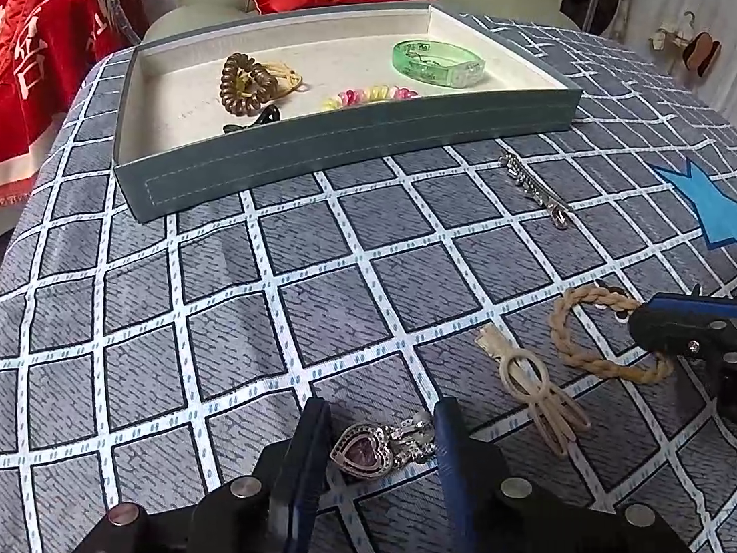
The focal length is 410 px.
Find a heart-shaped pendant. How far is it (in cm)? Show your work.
Location: (370, 448)
Opposite edges: (379, 423), (387, 474)
Size in the image = √((387 - 379)² + (474 - 423)²) = 52 px
Real size ≈ 1.7 cm
Depth = focal length × real size / size in the image = 410 × 1.7 / 52 = 13.4 cm
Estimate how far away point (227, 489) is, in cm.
7.2
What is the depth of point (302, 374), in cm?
14.0
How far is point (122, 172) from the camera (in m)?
0.150
